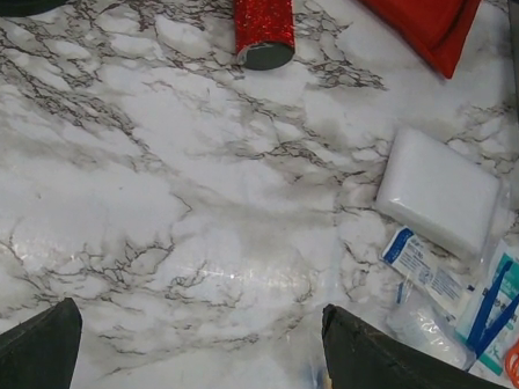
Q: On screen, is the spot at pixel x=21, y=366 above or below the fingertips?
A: Below
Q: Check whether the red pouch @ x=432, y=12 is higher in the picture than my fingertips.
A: Yes
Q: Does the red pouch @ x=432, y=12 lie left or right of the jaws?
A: Right
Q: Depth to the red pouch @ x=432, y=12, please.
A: Approximately 34.5 cm
